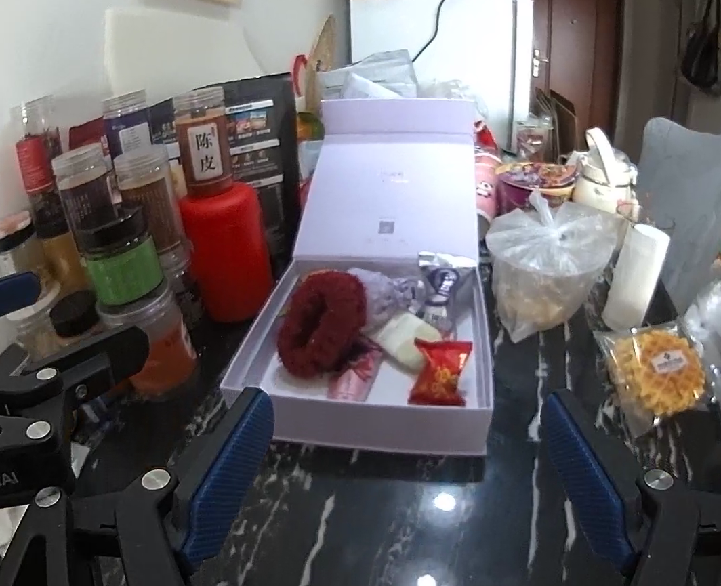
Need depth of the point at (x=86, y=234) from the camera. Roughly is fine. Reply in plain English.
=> The camera is separated from the point at (x=86, y=234) by 30 centimeters.
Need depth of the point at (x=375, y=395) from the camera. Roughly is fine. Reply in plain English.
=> The camera is separated from the point at (x=375, y=395) by 39 centimeters.
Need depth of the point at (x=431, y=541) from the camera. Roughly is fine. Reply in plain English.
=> The camera is separated from the point at (x=431, y=541) by 26 centimeters.
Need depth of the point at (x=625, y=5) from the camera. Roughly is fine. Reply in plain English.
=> The camera is separated from the point at (x=625, y=5) by 244 centimeters.
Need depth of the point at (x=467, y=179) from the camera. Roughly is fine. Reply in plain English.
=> The camera is separated from the point at (x=467, y=179) by 52 centimeters.
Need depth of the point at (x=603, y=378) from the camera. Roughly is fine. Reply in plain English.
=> The camera is separated from the point at (x=603, y=378) by 37 centimeters.
